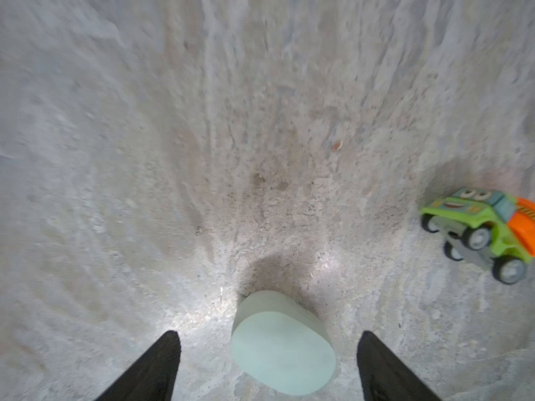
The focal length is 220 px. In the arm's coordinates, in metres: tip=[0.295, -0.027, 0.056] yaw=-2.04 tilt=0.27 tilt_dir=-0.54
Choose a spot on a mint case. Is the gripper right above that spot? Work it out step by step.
Mint case: at (281, 351)
Spot straight below the gripper: (266, 313)
Offset right in the picture ≈ 0.008 m
Offset up in the picture ≈ -0.020 m
Picture right, in the arm's axes = (cos(yaw), sin(yaw)) = (cos(-2.04), sin(-2.04)) = (-0.452, -0.892)
Picture up, in the arm's axes = (-sin(yaw), cos(yaw)) = (0.892, -0.452)
Move = offset right · picture right + offset up · picture up = 0.008 · (-0.452, -0.892) + (-0.020) · (0.892, -0.452) = (-0.021, 0.002) m
Goal = tip + move = (0.295, -0.027) + (-0.021, 0.002) = (0.274, -0.025) m
Distance to move = √((-0.021)² + 0.002²) = 0.021 m
Lined up (within 0.02 m)? 0.021 ≥ 0.02, so no
